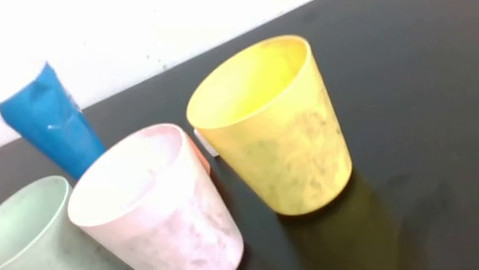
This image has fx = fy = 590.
Input: At what distance from the camera does the yellow cup seen at column 262, row 108 appear (centimetres)?
Output: about 28.0 centimetres
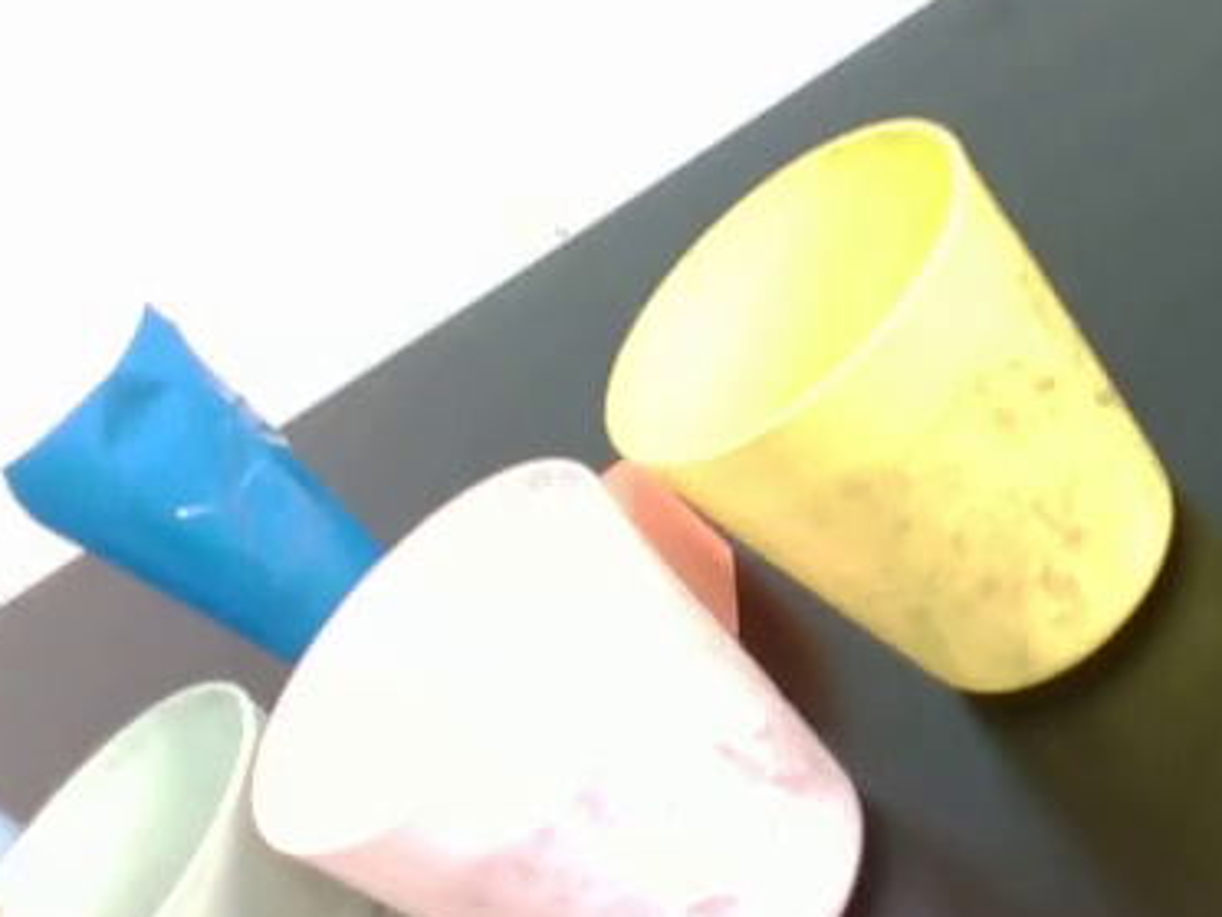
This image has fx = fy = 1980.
Input: At what distance from the camera does the pink cup seen at column 523, row 747 appear (centimetres)?
Output: about 28.6 centimetres
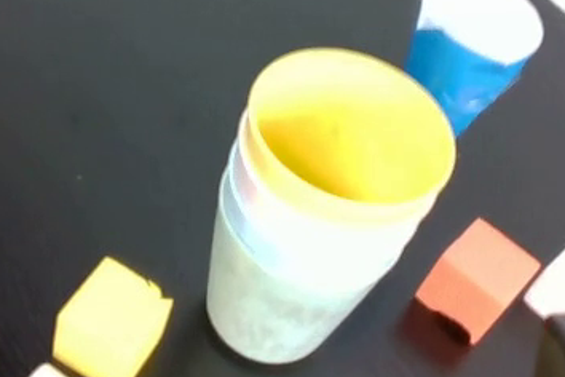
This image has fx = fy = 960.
Input: At what distance from the camera does the orange block appear (centimetres)?
Output: about 43.6 centimetres
